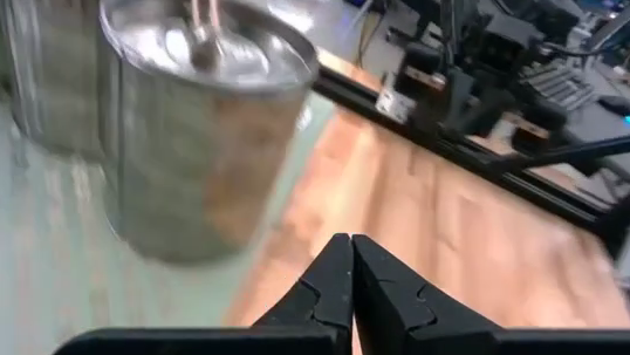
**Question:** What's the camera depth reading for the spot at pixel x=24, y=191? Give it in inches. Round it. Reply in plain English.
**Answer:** Approximately 14 inches.

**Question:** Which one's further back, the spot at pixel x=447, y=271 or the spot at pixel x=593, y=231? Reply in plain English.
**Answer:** I think the spot at pixel x=593, y=231.

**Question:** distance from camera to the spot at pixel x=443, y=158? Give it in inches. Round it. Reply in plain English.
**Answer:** 27 inches or so.

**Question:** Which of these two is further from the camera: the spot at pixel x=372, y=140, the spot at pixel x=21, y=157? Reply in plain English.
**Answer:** The spot at pixel x=372, y=140, it's more distant.

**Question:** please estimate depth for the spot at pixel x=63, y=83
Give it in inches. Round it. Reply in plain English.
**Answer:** The camera is 14 inches from the spot at pixel x=63, y=83.

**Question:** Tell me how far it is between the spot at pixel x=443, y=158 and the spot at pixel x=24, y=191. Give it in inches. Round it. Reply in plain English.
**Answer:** Somewhere around 24 inches.

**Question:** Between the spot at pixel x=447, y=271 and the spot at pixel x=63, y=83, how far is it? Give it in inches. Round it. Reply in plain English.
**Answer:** ~18 inches

